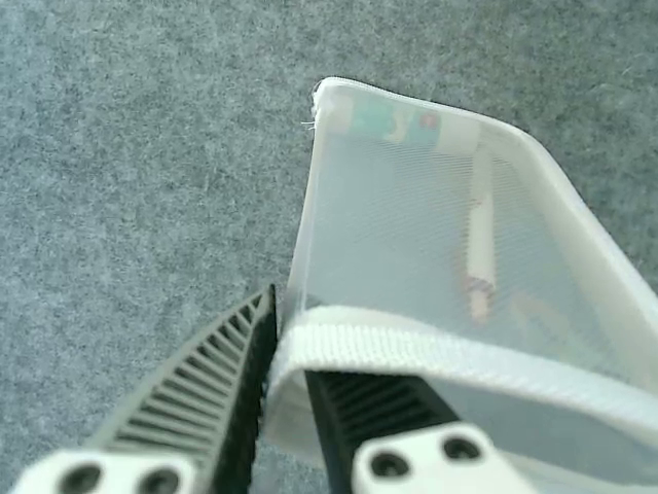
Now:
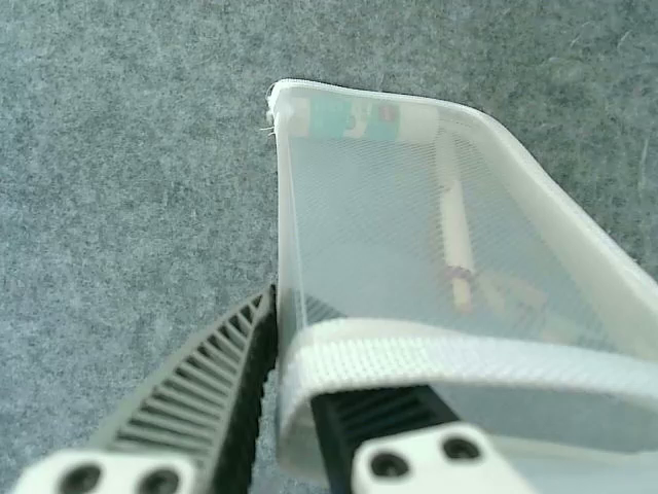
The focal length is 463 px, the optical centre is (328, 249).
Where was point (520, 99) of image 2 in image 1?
[567, 122]
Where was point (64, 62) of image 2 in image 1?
[119, 38]
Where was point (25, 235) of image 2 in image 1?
[62, 206]
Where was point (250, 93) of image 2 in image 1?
[301, 87]
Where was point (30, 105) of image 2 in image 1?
[81, 77]
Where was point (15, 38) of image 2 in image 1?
[73, 9]
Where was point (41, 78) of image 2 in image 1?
[95, 52]
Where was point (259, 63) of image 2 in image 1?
[313, 59]
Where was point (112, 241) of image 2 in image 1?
[149, 221]
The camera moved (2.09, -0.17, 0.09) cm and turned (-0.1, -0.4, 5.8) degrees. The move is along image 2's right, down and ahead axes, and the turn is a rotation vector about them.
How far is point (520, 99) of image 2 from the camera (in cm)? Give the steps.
Same point in image 1: (567, 122)
Lens distortion: small
Without the rotation = (567, 122) rotated by (0.1, 0.4, -5.8) degrees = (557, 97)
Disparity in x = 557 - 520 = 37 px
Pixels from centre = 557 - 328 = 229 px
Depth = (focal length * move right - pixels from centre * move ahead) / disparity = (463 * 2.09 - 229 * 0.09) / 37 = (967.67 - 20.61) / 37 = 947.06 / 37 = 25.6 cm
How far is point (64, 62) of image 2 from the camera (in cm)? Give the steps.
Same point in image 1: (119, 38)
Lens distortion: small
Without the rotation = (119, 38) rotated by (0.1, 0.4, -5.8) degrees = (103, 60)
Disparity in x = 103 - 64 = 39 px
Pixels from centre = 103 - 328 = -225 px
Depth = (focal length * move right - pixels from centre * move ahead) / disparity = (463 * 2.09 - (-225) * 0.09) / 39 = (967.67 - (-20.25)) / 39 = 987.92 / 39 = 25.3 cm
